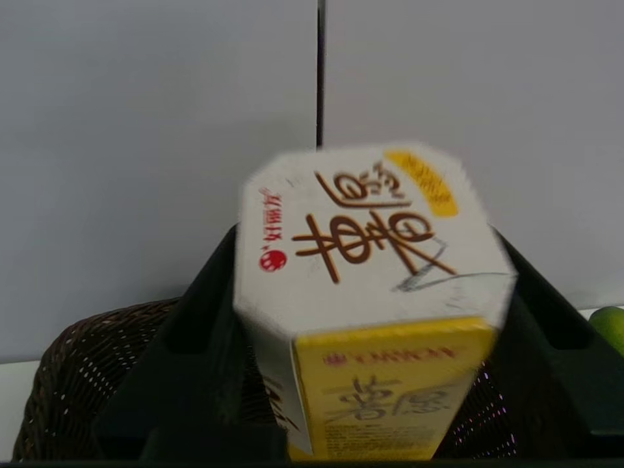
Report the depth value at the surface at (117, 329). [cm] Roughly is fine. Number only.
31
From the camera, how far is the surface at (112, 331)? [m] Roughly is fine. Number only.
0.30
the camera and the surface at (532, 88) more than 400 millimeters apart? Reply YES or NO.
NO
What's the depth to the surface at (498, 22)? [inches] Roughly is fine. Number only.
8
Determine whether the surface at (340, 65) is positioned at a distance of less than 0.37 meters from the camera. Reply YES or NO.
YES
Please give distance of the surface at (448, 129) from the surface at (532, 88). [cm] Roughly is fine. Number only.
5
